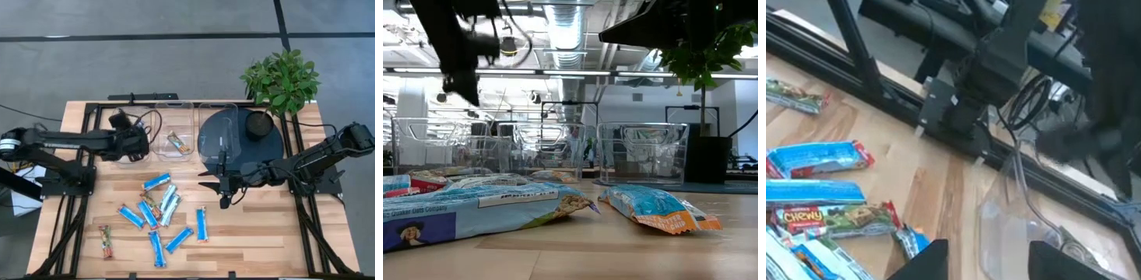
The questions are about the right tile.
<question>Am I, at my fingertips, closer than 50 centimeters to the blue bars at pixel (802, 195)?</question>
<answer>yep</answer>
